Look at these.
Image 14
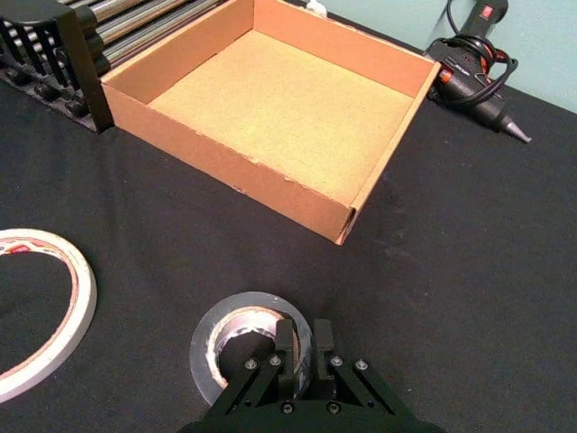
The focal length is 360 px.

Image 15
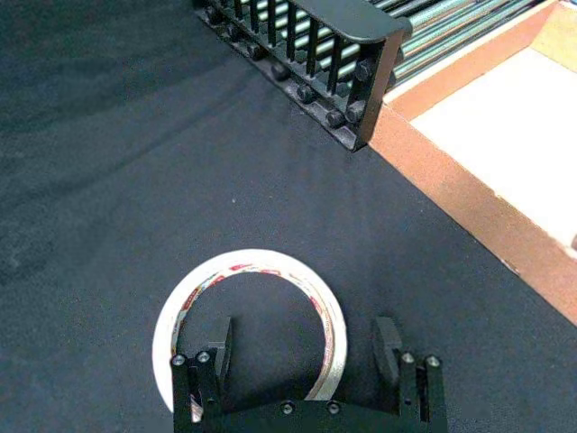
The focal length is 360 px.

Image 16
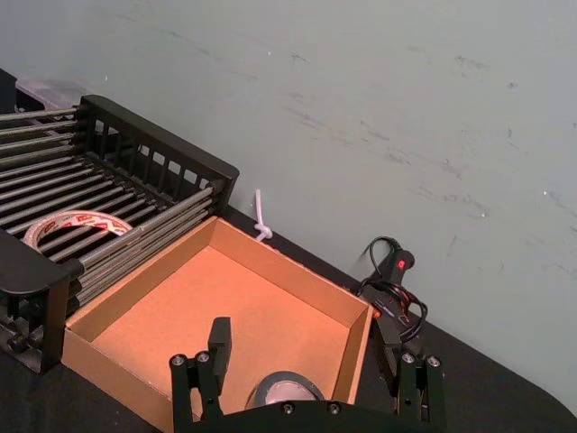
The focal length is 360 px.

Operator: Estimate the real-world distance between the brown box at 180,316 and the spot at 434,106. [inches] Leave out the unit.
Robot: 13.3
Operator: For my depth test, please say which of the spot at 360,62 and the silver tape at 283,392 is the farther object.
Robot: spot at 360,62
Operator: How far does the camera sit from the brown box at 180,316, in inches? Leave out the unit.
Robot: 12.6
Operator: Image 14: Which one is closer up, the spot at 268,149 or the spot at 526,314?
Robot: spot at 526,314
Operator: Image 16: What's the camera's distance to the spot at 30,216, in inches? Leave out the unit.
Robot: 13.2
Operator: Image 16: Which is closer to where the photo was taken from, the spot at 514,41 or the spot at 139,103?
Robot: spot at 514,41
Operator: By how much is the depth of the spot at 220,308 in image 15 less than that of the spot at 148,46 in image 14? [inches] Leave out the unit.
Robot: 3.6
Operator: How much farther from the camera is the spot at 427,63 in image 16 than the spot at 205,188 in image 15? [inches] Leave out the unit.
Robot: 5.9
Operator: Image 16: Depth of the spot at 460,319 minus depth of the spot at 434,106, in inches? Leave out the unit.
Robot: 3.1
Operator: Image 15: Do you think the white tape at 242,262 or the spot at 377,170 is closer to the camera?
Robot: white tape at 242,262
